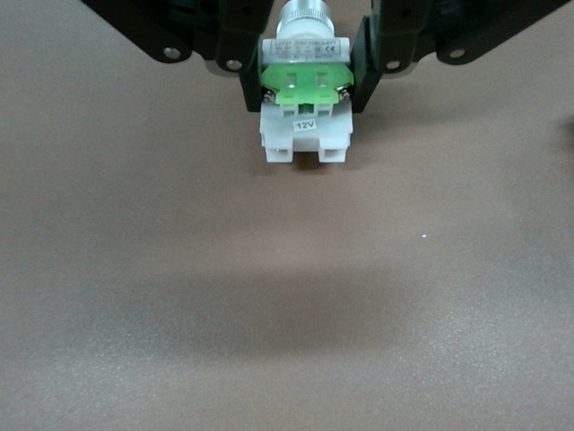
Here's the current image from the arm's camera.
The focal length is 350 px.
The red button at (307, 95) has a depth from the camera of 13.5 centimetres.
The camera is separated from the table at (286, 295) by 14.0 centimetres.
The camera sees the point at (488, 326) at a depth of 12.9 centimetres.
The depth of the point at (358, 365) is 12.9 centimetres.
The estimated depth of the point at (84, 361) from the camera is 14.1 centimetres.
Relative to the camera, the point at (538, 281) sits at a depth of 13.2 centimetres.
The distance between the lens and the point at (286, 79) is 13.7 centimetres.
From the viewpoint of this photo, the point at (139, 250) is 15.4 centimetres away.
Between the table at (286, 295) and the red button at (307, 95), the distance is 8.0 centimetres.
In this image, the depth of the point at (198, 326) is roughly 14.0 centimetres.
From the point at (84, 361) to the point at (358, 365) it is 11.0 centimetres.
